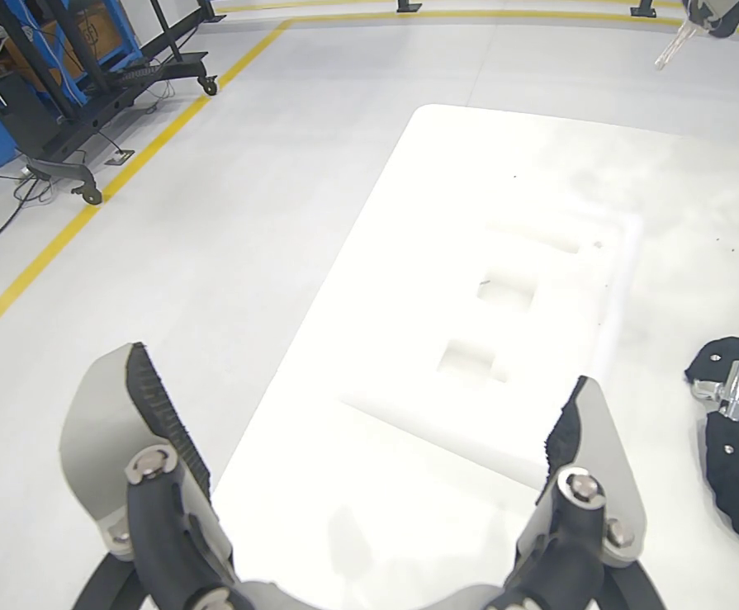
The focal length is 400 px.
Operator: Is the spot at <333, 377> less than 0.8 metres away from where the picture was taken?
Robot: yes
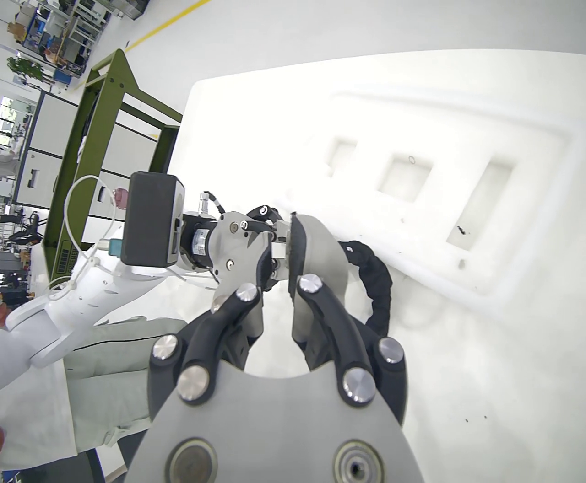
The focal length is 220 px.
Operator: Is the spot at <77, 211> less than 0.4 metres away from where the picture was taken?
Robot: no
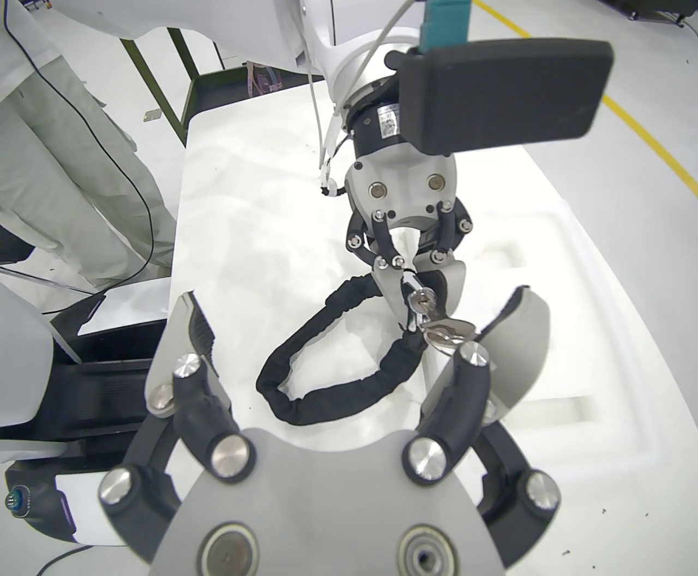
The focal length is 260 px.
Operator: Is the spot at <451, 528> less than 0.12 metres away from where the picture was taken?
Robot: yes
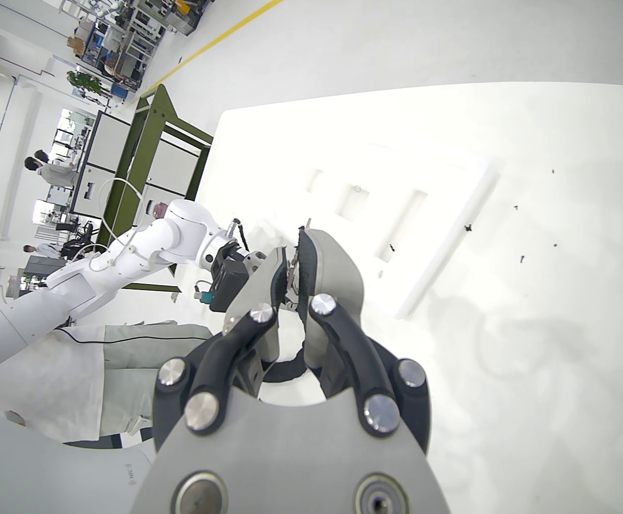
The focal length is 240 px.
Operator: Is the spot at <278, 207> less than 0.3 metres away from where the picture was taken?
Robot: no
